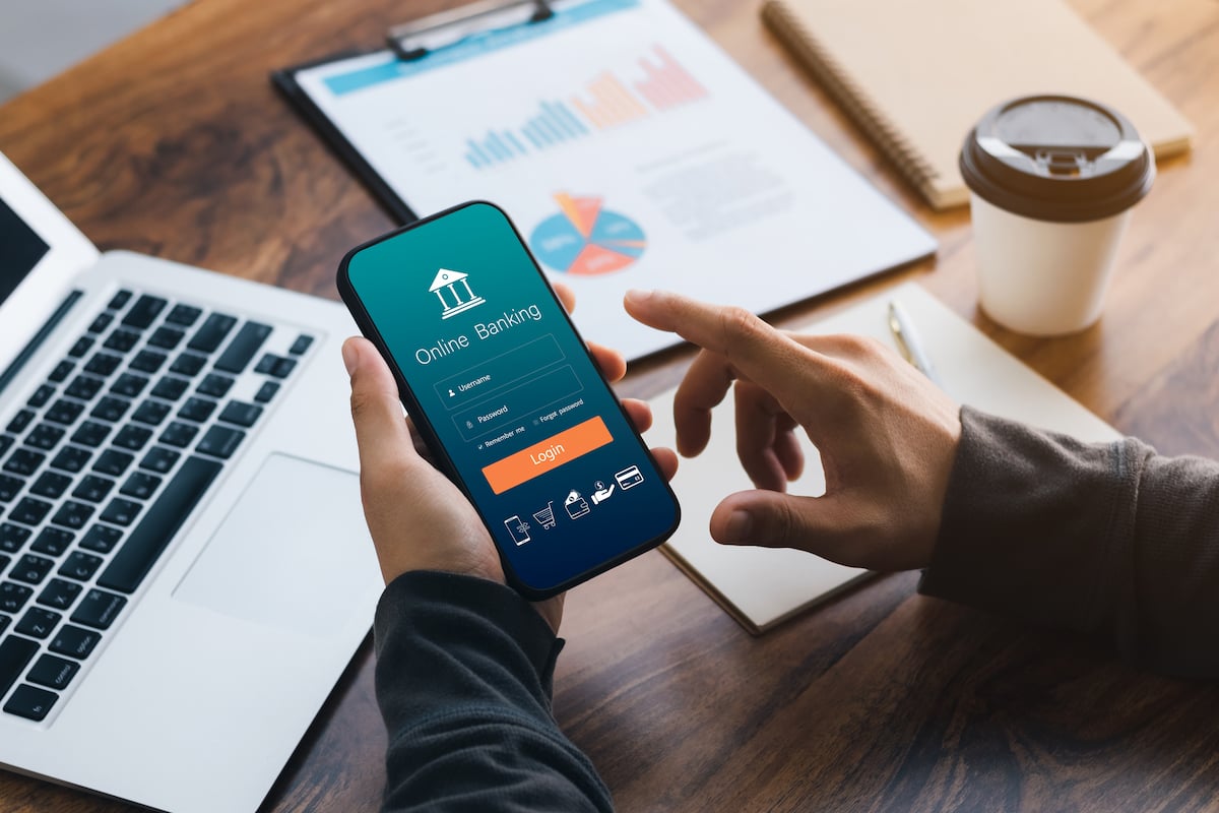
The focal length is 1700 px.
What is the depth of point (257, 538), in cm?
70.7
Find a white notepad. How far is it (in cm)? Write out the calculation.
Location: (803, 572)
Opposite edges: (678, 564), (1007, 353)
Apparent size = √((1007 - 678)² + (564 - 353)²) = 391 px
Physical size ≈ 17.0 cm
Distance = focal length × physical size / apparent size = 1700 × 17.0 / 391 = 73.9 cm
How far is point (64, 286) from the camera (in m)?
0.794
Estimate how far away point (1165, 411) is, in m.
0.760
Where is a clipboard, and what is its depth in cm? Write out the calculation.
Location: (337, 136)
Opposite edges: (287, 67), (403, 225)
Apparent size = √((403 - 287)² + (225 - 67)²) = 196 px
Physical size ≈ 10.2 cm
Distance = focal length × physical size / apparent size = 1700 × 10.2 / 196 = 88.5 cm
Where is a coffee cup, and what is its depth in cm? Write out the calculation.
Location: (1052, 208)
Opposite edges: (1032, 333), (1067, 97)
Apparent size = √((1067 - 1032)² + (333 - 97)²) = 239 px
Physical size ≈ 10.5 cm
Distance = focal length × physical size / apparent size = 1700 × 10.5 / 239 = 74.7 cm
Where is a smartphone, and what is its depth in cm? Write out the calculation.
Location: (510, 395)
Opposite edges: (403, 231), (616, 563)
Apparent size = √((616 - 403)² + (563 - 231)²) = 394 px
Physical size ≈ 15.6 cm
Distance = focal length × physical size / apparent size = 1700 × 15.6 / 394 = 67.3 cm
